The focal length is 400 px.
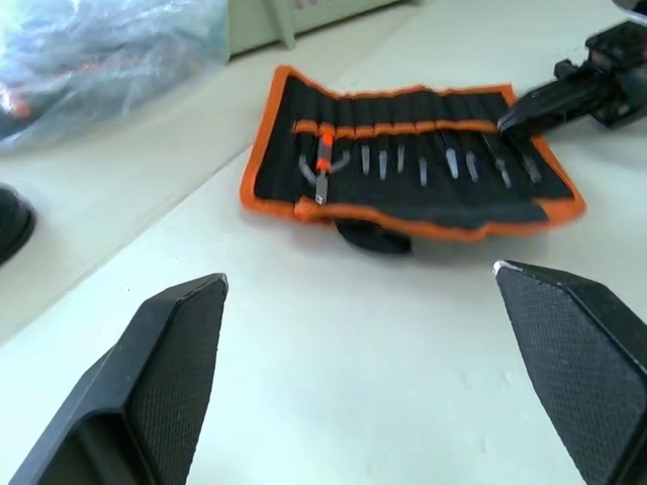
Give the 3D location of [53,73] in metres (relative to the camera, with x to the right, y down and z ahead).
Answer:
(-0.216, -0.135, 0.312)

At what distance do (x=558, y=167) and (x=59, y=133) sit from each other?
381 mm

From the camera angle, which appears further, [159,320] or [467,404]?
[467,404]

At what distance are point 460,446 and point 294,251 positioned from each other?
0.421ft

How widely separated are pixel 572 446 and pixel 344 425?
0.343 ft

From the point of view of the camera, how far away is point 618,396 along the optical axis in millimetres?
61

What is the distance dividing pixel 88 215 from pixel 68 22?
6.74 inches

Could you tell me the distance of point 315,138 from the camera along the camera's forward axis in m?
0.289

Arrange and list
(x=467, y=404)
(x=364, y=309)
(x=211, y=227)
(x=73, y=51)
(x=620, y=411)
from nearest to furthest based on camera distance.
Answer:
(x=620, y=411)
(x=467, y=404)
(x=364, y=309)
(x=211, y=227)
(x=73, y=51)

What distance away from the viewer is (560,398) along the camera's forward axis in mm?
75

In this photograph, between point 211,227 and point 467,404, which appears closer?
point 467,404

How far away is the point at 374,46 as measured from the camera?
0.447 metres

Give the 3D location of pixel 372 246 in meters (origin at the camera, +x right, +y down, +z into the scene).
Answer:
(0.027, 0.002, 0.223)

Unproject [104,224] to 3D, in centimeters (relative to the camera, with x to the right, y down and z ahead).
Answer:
(-14.4, -1.2, 25.9)

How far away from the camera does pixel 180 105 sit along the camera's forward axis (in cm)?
36.3

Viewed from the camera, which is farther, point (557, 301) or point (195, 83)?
point (195, 83)

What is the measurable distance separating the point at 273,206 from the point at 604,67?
0.825ft

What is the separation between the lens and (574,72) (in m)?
0.289

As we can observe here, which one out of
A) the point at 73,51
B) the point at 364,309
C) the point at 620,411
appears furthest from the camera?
the point at 73,51

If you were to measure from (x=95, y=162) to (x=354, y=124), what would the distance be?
8.15 inches

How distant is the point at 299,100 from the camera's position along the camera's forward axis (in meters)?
0.323

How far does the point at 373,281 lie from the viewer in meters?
0.213

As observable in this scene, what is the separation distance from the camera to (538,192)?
24.1 cm
